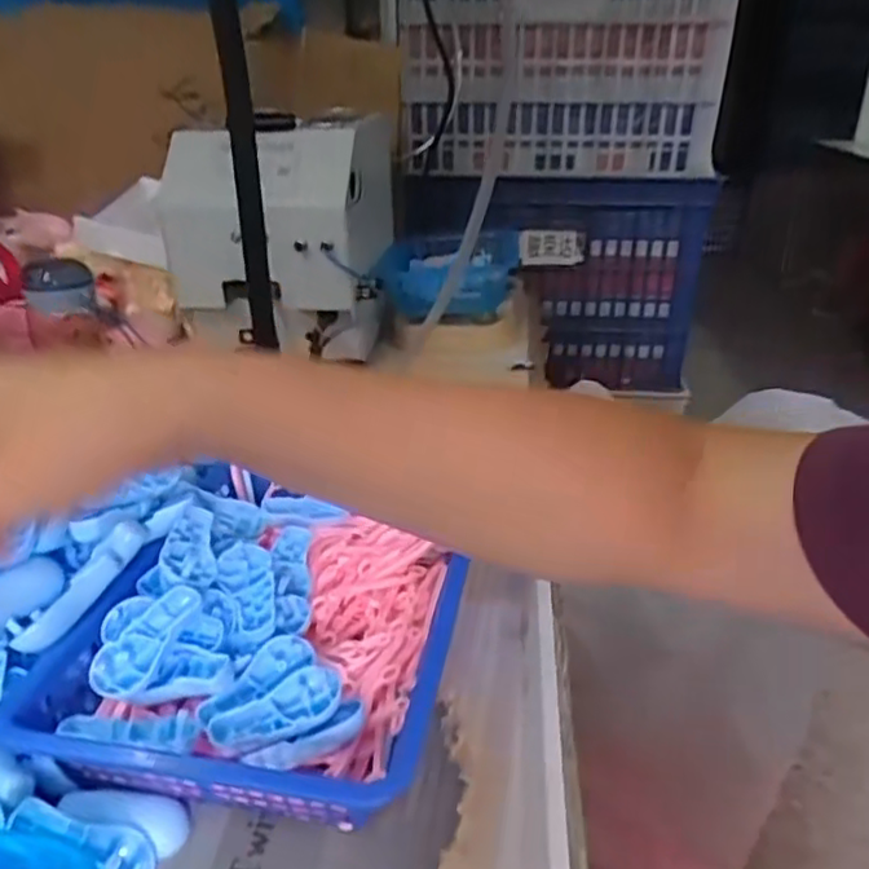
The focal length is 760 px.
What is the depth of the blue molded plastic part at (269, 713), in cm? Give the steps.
Edges: (215, 749), (341, 680)
Physical size ≈ 7.5 cm
Size in the image = √((341 − 215)² + (749 − 680)²) = 144 px
Depth = focal length × physical size ÷ size in the image = 760 × 7.5 ÷ 144 = 39.6 cm
